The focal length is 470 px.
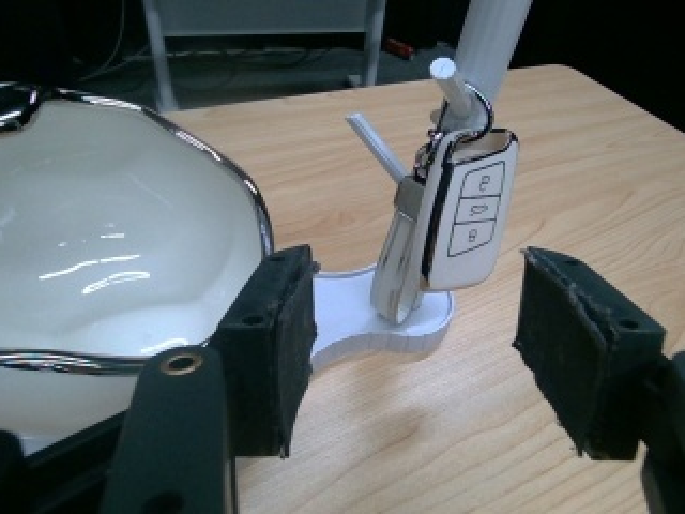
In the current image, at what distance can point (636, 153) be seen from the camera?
0.445 metres

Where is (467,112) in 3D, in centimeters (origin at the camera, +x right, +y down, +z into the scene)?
(4.6, -5.3, 16.8)

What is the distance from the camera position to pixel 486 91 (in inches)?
6.50

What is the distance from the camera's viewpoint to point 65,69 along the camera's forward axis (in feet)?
4.461

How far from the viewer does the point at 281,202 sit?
338 millimetres

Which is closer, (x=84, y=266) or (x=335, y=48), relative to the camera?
(x=84, y=266)

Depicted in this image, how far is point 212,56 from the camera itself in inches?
76.37

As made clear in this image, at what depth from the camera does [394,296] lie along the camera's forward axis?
23.6 cm

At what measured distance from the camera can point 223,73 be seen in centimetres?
184.8

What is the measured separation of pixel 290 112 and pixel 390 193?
138mm

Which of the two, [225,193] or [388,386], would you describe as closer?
[225,193]

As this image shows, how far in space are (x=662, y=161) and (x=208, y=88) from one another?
162.0 centimetres

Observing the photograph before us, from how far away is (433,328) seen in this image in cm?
25.3

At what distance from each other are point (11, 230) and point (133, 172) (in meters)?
0.055

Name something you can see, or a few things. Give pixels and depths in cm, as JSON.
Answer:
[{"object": "white stand", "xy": [397, 322], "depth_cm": 24.5}, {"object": "bowl", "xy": [58, 230], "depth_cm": 21.8}, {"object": "white key fob", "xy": [465, 210], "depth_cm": 18.0}]

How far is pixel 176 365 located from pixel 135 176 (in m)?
0.177

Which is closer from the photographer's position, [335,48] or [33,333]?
[33,333]

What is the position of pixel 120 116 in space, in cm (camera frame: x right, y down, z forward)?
(-9.3, -5.9, 20.1)
